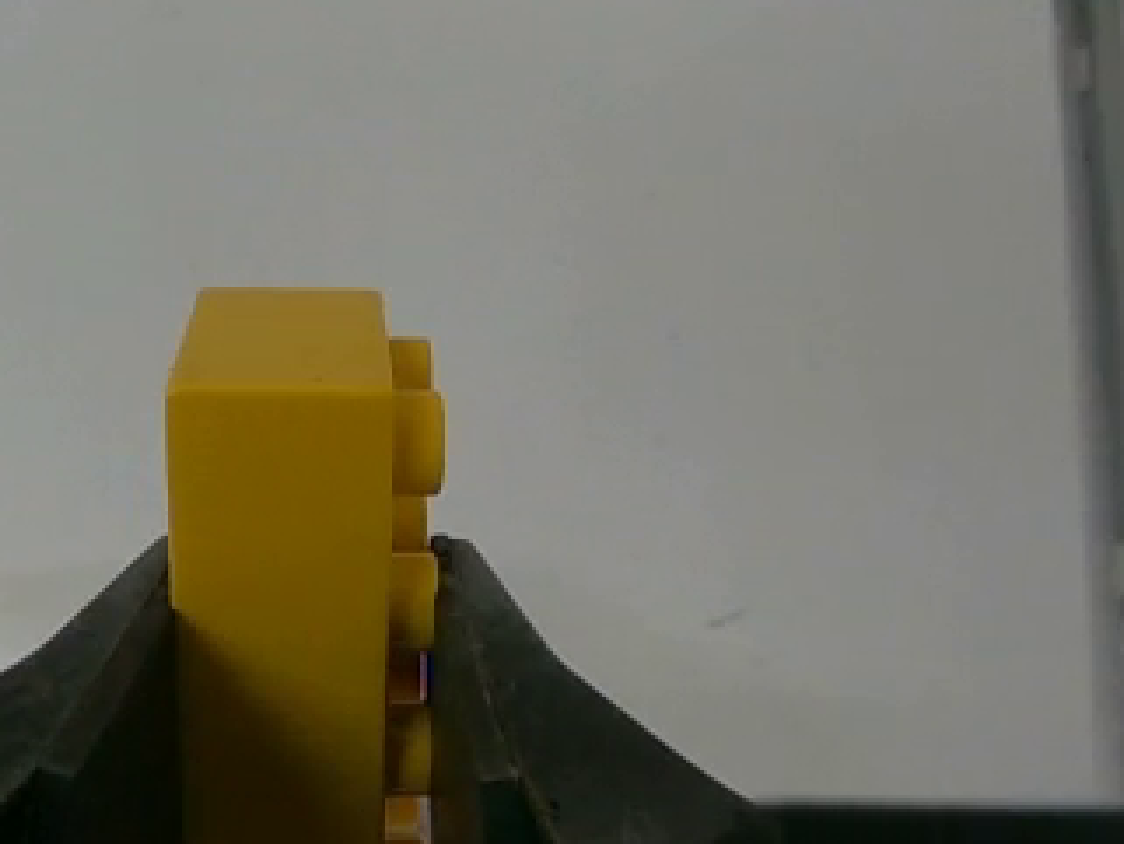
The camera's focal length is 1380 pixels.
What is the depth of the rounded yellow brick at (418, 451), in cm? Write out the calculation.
Physical size ≈ 1.0 cm
Edges: (418, 390), (418, 495)
Apparent size = 495 - 390 = 105 px
Depth = focal length * physical size / apparent size = 1380 * 1.0 / 105 = 13.1 cm
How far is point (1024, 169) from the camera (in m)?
0.511
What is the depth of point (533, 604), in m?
0.464
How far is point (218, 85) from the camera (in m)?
0.526
